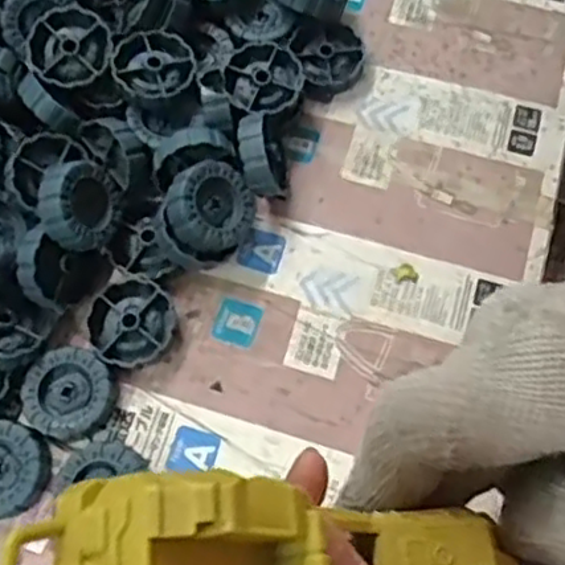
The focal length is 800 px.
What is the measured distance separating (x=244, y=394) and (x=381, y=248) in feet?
0.30

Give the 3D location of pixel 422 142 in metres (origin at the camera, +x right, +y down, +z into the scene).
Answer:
(0.069, -0.070, 0.394)

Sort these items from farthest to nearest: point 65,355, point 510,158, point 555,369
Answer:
1. point 510,158
2. point 65,355
3. point 555,369

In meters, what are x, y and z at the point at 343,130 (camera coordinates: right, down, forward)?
(0.031, -0.076, 0.398)

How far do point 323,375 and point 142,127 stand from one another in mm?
142

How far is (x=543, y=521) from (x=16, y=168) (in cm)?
25.5

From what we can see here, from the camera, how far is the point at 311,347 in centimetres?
36.5

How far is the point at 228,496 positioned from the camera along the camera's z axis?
0.17 m

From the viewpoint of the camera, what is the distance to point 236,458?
35.1cm

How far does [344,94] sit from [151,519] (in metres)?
0.28

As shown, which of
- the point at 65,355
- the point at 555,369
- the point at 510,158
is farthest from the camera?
the point at 510,158

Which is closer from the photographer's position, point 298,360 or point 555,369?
point 555,369

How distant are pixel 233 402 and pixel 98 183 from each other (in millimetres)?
114

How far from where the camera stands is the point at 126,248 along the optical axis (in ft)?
1.23

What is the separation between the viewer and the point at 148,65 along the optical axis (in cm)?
37.4

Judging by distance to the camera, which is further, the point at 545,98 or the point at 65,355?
the point at 545,98

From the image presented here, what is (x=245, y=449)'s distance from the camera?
353 millimetres

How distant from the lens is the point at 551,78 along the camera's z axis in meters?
0.40

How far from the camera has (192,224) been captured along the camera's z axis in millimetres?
345

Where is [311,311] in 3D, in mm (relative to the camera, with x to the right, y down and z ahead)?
(13, 13, 369)

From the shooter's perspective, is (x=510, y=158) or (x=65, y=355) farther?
(x=510, y=158)

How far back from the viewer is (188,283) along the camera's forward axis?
0.37m

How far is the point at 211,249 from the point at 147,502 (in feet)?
0.66
